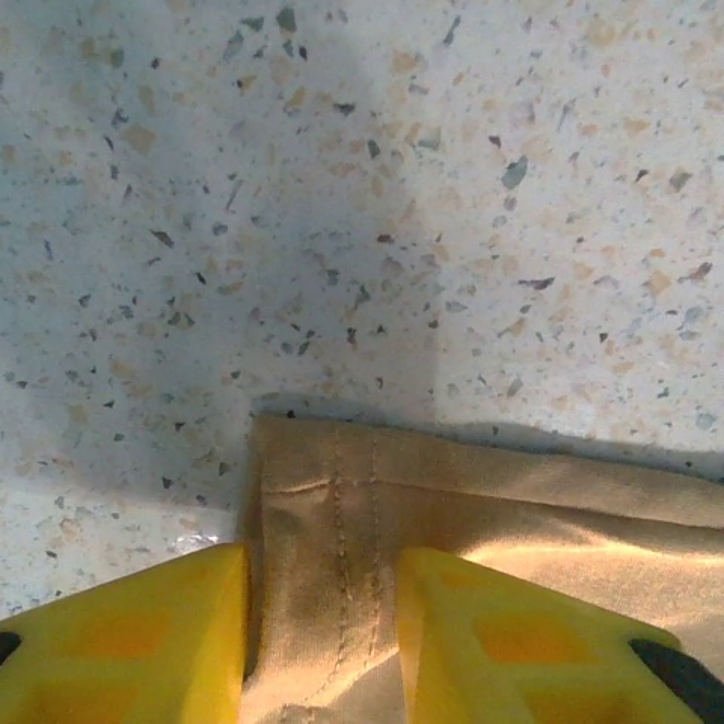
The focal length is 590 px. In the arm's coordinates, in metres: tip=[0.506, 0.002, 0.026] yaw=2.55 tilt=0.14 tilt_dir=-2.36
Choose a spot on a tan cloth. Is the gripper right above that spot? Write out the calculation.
Tan cloth: at (684, 554)
Where the gripper would land: (321, 560)
Error right in the picture ≈ 0.061 m
Error up in the picture ≈ -0.001 m
Picture right, in the arm's axes = (cos(yaw), sin(yaw)) = (cos(2.55), sin(2.55)) = (-0.830, 0.558)
Picture up, in the arm's axes = (-sin(yaw), cos(yaw)) = (-0.558, -0.830)
Move = error right · picture right + error up · picture up = 0.061 · (-0.830, 0.558) + (-0.001) · (-0.558, -0.830) = (-0.050, 0.035) m
Target = tip + move = (0.506, 0.002) + (-0.050, 0.035) = (0.456, 0.037) m
Length of the move = √((-0.050)² + 0.035²) = 0.061 m
Lined up (within 0.02 m)? 0.061 ≥ 0.02, so no
